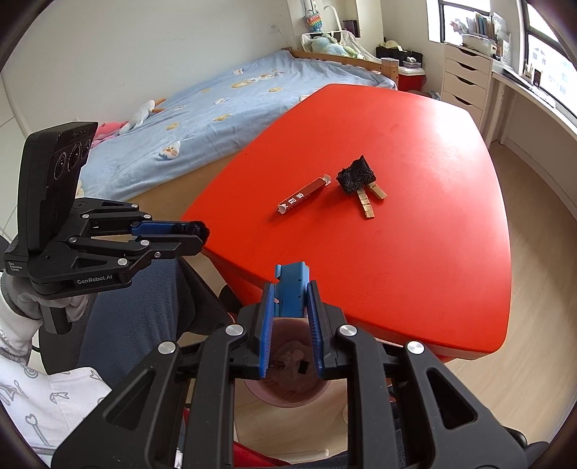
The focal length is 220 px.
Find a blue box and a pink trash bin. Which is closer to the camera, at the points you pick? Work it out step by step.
Blue box: at (291, 290), depth ≈ 12.0 cm
Pink trash bin: at (288, 383), depth ≈ 53.6 cm
Compare the depths: 12.0 < 53.6
Closer to the camera: blue box
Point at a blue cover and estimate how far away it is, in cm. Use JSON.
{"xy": [223, 97], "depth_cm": 100.2}
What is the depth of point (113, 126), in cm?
115.0
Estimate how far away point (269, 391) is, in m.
0.442
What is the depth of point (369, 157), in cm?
36.4
